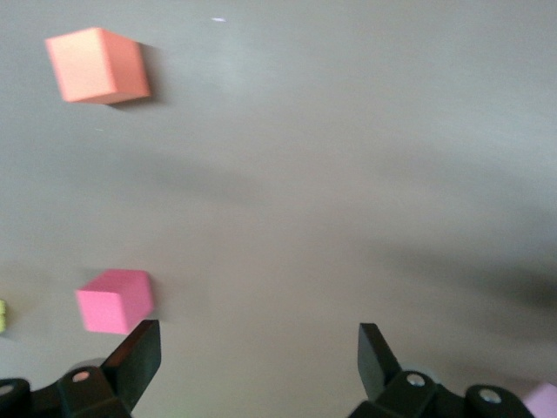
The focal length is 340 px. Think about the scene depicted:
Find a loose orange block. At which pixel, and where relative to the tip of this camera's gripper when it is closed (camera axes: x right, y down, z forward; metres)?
(97, 65), offset (-0.171, -0.207, 0.166)

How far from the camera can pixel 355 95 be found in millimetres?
353

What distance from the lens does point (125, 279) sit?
17.50 inches

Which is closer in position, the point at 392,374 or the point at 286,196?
the point at 392,374

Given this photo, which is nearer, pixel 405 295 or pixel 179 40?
pixel 179 40

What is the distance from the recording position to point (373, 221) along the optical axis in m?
0.387

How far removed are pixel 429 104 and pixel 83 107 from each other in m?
0.401

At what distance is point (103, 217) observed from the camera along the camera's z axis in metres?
0.448

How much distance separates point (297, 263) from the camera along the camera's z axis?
418mm

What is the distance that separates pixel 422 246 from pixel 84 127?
433 millimetres

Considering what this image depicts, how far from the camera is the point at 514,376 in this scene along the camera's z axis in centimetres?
41.0

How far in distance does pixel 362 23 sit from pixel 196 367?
489 mm

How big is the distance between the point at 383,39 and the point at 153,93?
25.9 centimetres

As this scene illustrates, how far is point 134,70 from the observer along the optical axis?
1.211ft

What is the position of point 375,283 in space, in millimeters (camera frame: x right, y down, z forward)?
(114, 85, 407)

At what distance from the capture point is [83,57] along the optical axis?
33.1 centimetres

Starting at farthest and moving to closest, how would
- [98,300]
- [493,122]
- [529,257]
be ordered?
[98,300] > [529,257] > [493,122]

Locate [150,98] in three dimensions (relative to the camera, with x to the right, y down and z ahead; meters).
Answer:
(-0.152, -0.133, 0.392)
